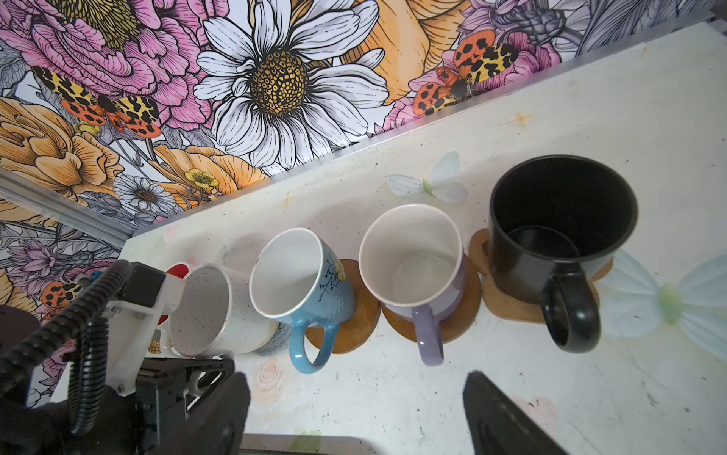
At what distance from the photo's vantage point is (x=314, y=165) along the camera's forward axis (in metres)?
0.488

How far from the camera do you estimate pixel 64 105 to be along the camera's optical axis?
1.370 feet

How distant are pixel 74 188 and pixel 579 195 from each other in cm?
89.9

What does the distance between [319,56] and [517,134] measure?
0.943 ft

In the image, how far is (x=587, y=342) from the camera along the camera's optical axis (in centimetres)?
16.3

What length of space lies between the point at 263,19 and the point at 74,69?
29.8cm

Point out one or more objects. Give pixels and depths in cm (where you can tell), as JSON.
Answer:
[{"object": "blue-grey mat", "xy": [275, 341], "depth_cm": 33.6}, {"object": "brown disc", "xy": [353, 327], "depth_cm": 29.6}, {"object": "paw coaster", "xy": [507, 303], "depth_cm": 24.7}, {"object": "blue mug", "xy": [298, 276], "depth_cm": 29.1}, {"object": "speckled mug", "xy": [205, 311]}]

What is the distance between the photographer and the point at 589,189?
18.4 cm

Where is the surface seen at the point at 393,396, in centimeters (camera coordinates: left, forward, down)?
(-3.8, 25.7, 14.7)

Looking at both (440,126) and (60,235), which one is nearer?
(440,126)

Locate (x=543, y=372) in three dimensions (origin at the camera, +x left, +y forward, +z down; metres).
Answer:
(-0.161, 0.218, 0.106)

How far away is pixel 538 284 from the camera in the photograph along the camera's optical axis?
0.197 meters

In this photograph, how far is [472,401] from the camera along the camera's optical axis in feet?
0.286

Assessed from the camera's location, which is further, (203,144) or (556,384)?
(203,144)

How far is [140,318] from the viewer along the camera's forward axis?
204 mm

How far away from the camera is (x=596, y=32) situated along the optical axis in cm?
34.6

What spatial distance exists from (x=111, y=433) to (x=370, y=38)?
45.5 cm

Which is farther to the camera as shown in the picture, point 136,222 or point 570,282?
point 136,222
